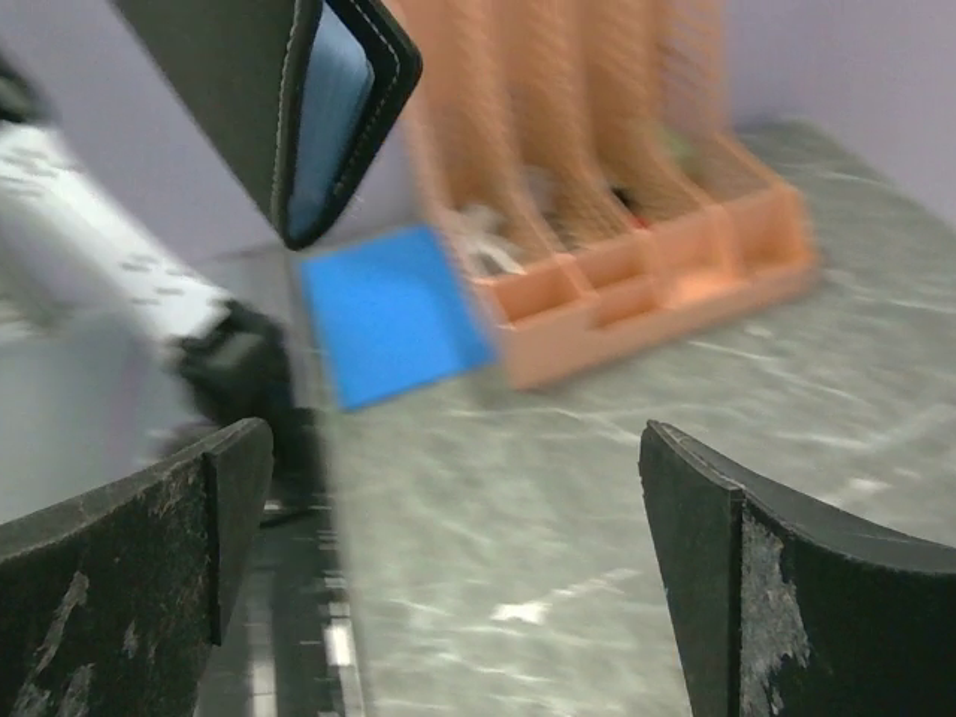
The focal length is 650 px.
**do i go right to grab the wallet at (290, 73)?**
no

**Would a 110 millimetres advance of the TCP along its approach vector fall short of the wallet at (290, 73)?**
no

